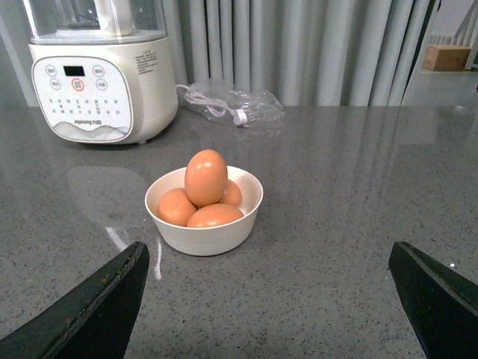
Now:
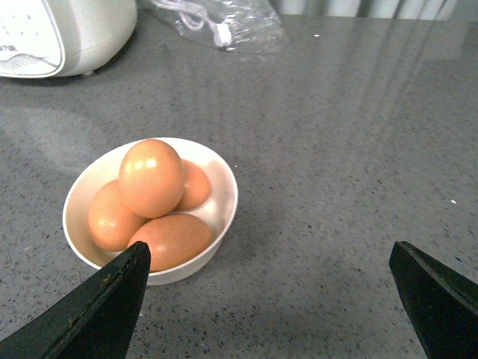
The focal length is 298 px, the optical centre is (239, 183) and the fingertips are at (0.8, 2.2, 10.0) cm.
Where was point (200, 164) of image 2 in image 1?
[234, 179]
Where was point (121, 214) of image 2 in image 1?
[182, 204]
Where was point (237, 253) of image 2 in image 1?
[263, 239]
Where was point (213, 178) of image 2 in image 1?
[243, 187]
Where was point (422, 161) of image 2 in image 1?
[399, 185]
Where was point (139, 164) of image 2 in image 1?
[199, 166]
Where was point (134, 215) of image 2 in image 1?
[191, 204]
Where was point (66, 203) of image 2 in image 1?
[146, 197]
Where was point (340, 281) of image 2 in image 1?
[343, 254]
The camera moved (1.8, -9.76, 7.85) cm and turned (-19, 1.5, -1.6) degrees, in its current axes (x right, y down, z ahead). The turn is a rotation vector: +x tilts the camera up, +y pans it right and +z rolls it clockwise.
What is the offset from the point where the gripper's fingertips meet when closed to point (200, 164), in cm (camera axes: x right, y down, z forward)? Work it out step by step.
Match in image 1: (234, 179)
Lens distortion: small
With the camera's turn undone = (234, 179) rotated by (19, -1.5, 1.6) degrees = (227, 76)
Parallax in y = 76 − 164 = -88 px
Pixels from centre = 76 − 183 = -107 px
Depth = (focal length × move down − pixels from centre × move ahead) ÷ parallax = (298 × (-9.76) − (-107) × 7.85) ÷ (-88) = (-2908.48 − (-839.95)) ÷ (-88) = -2068.53 ÷ (-88) = 23.5 cm
Right of the camera = (x − centre x) × depth ÷ focal length = (200 − 239) × 23.5 ÷ 298 = -3.1 cm
Down from the camera = (y − centre y) × depth ÷ focal length = (164 − 183) × 23.5 ÷ 298 = -1.5 cm
From the fingertips = (right, down, depth) − fingertips = (-3.1, -1.5, 23.5) − (0.8, 2.2, 10.0) = (-3.9, -3.7, 13.5) cm
Between the fingers? no
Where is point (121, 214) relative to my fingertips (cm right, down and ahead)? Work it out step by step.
Match in image 1: (182, 204)
Lens distortion: small
With the camera's turn undone = (182, 204) rotated by (19, -1.5, 1.6) degrees = (173, 101)
Parallax in y = 101 − 214 = -113 px
Pixels from centre = 101 − 183 = -82 px
Depth = (focal length × move down − pixels from centre × move ahead) ÷ parallax = (298 × (-9.76) − (-82) × 7.85) ÷ (-113) = (-2908.48 − (-643.7)) ÷ (-113) = -2264.78 ÷ (-113) = 20.0 cm
Right of the camera = (x − centre x) × depth ÷ focal length = (121 − 239) × 20.0 ÷ 298 = -7.9 cm
Down from the camera = (y − centre y) × depth ÷ focal length = (214 − 183) × 20.0 ÷ 298 = 2.1 cm
From the fingertips = (right, down, depth) − fingertips = (-7.9, 2.1, 20.0) − (0.8, 2.2, 10.0) = (-8.7, -0.1, 10.0) cm
Between the fingers? no
